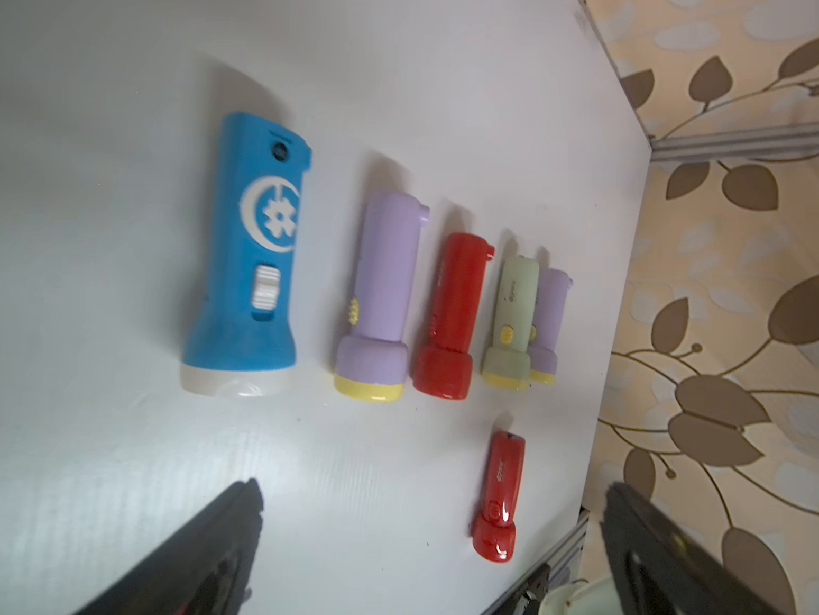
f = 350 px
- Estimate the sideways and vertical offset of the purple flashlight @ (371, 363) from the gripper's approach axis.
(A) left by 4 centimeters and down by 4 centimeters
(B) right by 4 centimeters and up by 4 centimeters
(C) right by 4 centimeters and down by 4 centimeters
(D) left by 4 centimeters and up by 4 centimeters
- (A)
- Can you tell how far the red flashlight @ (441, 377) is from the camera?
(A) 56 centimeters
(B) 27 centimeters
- (B)
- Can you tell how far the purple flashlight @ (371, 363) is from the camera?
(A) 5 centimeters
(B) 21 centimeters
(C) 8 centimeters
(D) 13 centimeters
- (B)
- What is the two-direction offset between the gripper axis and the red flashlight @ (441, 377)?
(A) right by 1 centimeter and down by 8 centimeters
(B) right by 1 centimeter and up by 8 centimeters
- (A)
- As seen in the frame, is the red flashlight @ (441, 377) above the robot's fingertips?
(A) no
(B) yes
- (B)
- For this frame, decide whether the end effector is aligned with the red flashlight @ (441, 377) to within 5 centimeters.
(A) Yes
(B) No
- (B)
